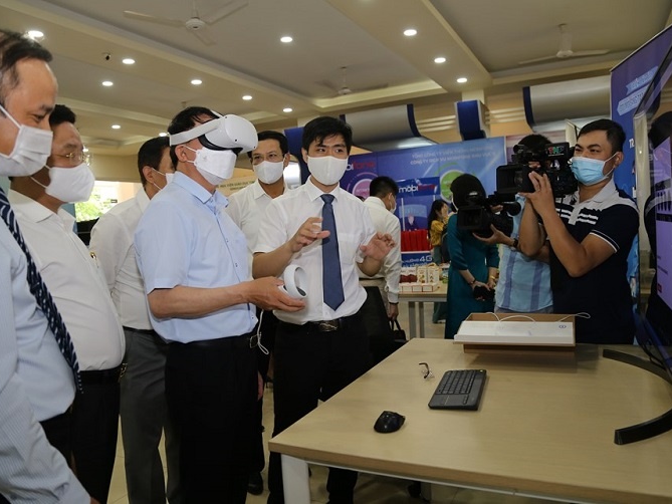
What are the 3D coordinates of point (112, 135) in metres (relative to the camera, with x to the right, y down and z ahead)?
(-4.92, -2.57, 11.12)

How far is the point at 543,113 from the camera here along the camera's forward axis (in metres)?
7.33

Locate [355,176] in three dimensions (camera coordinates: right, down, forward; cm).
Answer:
(31, -123, 831)

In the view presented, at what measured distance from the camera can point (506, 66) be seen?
801 centimetres

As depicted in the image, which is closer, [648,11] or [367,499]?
[367,499]

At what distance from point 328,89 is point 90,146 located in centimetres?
632

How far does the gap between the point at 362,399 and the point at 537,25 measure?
20.3 feet

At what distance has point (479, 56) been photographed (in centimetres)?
748

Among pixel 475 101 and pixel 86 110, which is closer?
pixel 475 101

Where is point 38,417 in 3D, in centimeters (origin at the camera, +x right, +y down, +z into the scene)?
(-62, 35, 106)

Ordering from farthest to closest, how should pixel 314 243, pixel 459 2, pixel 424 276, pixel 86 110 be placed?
pixel 86 110
pixel 459 2
pixel 424 276
pixel 314 243

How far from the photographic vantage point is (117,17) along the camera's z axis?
530 cm

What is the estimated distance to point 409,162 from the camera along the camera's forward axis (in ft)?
25.9

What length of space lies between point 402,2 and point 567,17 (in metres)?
2.47

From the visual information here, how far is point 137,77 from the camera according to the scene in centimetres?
744

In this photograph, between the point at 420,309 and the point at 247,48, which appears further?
the point at 247,48

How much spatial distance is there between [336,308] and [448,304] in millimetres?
1992

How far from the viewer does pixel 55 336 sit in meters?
1.08

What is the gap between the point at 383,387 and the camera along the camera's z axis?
5.59ft

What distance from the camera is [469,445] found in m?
1.24

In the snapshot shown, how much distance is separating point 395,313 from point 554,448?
101 inches

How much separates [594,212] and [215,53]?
570 cm

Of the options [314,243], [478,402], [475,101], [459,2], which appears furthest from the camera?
[475,101]
